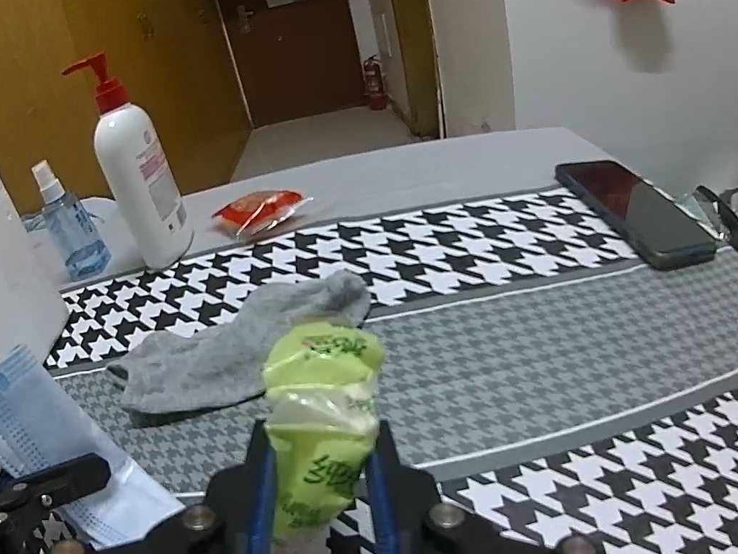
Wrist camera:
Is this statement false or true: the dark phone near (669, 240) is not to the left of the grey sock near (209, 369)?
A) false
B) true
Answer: B
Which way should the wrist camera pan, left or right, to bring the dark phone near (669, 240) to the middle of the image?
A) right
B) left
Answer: A
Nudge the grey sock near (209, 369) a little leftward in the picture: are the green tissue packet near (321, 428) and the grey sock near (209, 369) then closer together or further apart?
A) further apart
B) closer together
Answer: A
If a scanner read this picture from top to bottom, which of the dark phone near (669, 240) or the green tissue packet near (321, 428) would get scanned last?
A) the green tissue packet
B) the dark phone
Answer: A
